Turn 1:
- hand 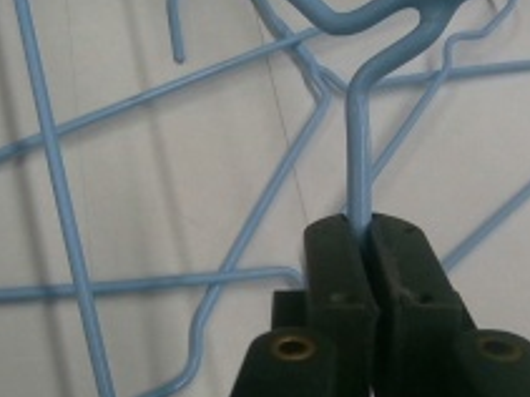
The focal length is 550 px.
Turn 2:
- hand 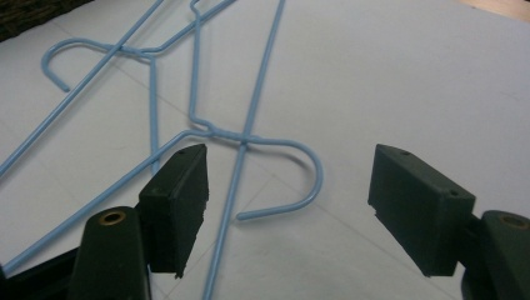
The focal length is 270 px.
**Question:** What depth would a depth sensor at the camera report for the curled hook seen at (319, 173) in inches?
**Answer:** It's about 7 inches away.

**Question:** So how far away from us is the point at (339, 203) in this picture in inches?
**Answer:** It's about 7 inches away.

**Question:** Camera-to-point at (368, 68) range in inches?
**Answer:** 9 inches, roughly.

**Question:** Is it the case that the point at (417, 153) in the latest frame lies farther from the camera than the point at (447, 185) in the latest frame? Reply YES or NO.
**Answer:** YES.

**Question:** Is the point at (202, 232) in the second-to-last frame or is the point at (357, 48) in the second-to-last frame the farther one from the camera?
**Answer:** The point at (357, 48) in the second-to-last frame is further away.

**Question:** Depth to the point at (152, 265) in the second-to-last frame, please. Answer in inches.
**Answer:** Roughly 9 inches from the viewpoint.

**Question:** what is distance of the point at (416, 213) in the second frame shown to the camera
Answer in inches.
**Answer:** Roughly 3 inches from the viewpoint.

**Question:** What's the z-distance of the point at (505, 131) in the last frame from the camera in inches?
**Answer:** Somewhere near 8 inches.

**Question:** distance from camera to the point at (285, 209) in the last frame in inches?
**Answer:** I'd say 6 inches.

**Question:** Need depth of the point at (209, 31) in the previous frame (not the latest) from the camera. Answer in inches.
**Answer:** Approximately 11 inches.

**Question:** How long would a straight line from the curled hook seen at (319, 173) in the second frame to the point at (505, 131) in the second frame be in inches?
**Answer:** 6 inches

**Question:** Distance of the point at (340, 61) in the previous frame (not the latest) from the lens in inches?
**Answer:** It's about 11 inches away.

